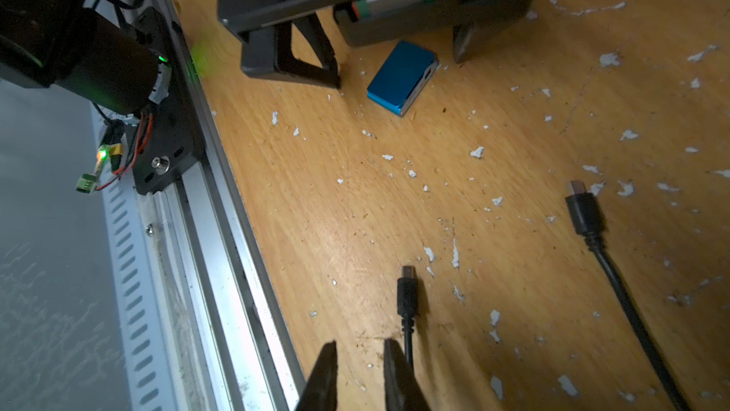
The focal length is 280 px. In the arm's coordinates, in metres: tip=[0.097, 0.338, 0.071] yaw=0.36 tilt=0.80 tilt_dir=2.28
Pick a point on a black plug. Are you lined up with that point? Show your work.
Black plug: at (407, 282)
Where the gripper would land if lowered straight down: (354, 356)
Error right in the image ≈ 0.010 m
Error up in the image ≈ 0.023 m
Image right, in the arm's axes = (cos(yaw), sin(yaw)) = (cos(0.36), sin(0.36)) = (0.936, 0.352)
Image up, in the arm's axes = (-sin(yaw), cos(yaw)) = (-0.352, 0.936)
Move = error right · image right + error up · image up = 0.010 · (0.936, 0.352) + 0.023 · (-0.352, 0.936) = (0.001, 0.025) m
Goal = tip + move = (0.097, 0.338) + (0.001, 0.025) = (0.098, 0.363) m
Length of the move = √(0.001² + 0.025²) = 0.025 m
Lined up (within 0.02 m)? 0.025 ≥ 0.02, so no
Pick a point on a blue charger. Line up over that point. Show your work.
Blue charger: at (407, 70)
Where the gripper would land if lowered straight down: (354, 356)
Error right in the image ≈ 0.015 m
Error up in the image ≈ 0.148 m
Image right, in the arm's axes = (cos(yaw), sin(yaw)) = (cos(0.36), sin(0.36)) = (0.936, 0.352)
Image up, in the arm's axes = (-sin(yaw), cos(yaw)) = (-0.352, 0.936)
Move = error right · image right + error up · image up = 0.015 · (0.936, 0.352) + 0.148 · (-0.352, 0.936) = (-0.038, 0.144) m
Goal = tip + move = (0.097, 0.338) + (-0.038, 0.144) = (0.059, 0.482) m
Length of the move = √((-0.038)² + 0.144²) = 0.149 m
Lined up before moving (within 0.02 m)? 0.149 ≥ 0.02, so no
